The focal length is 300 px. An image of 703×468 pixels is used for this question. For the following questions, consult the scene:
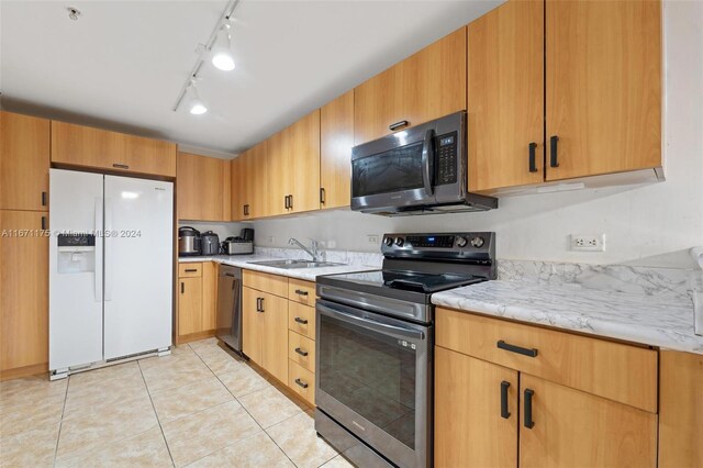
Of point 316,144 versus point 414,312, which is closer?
point 414,312

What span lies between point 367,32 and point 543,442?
2.00 meters

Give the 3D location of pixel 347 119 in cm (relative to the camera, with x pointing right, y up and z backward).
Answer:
(-3, 78, -203)

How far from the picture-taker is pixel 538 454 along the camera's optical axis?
3.14 feet

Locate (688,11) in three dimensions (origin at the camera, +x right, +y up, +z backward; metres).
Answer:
(1.31, 0.87, -1.16)

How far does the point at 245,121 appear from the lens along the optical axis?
9.64 feet

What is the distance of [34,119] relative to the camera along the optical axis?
248 centimetres

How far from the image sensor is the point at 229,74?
2.09 meters

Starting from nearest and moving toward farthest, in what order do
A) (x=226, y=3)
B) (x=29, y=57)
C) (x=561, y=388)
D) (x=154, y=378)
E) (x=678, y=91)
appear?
1. (x=561, y=388)
2. (x=678, y=91)
3. (x=226, y=3)
4. (x=29, y=57)
5. (x=154, y=378)

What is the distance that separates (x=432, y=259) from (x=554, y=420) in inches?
39.5

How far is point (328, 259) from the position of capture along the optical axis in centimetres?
279

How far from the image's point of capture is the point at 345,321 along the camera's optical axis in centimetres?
155

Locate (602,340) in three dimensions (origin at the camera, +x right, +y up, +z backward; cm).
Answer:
(71, -30, -84)

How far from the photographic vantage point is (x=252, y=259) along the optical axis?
3246 millimetres

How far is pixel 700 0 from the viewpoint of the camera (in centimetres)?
114

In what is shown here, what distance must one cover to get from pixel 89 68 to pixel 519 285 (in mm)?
3001

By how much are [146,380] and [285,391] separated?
1.19 m

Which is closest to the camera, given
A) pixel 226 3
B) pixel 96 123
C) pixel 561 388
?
pixel 561 388

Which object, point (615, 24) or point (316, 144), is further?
point (316, 144)

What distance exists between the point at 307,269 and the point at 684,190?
195 centimetres

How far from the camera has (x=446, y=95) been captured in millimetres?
1487

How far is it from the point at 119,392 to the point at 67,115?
8.28 ft
